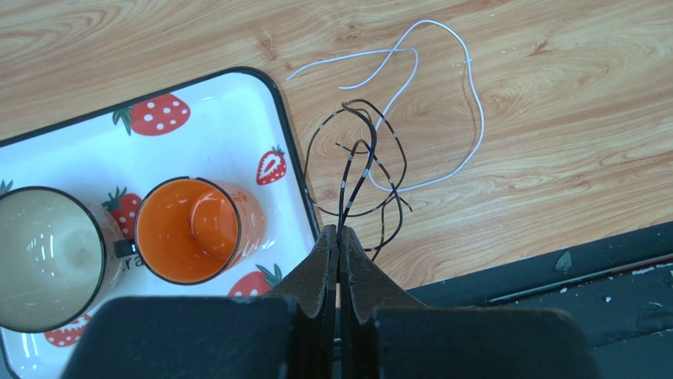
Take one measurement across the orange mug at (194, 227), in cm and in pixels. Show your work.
Real size ≈ 9.1 cm
Edge pixels: (167, 281), (219, 181)
Size in pixels = √((219 - 167)² + (281 - 181)²) = 113 px
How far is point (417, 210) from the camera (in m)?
0.351
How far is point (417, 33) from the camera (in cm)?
35.4
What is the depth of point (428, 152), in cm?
35.1
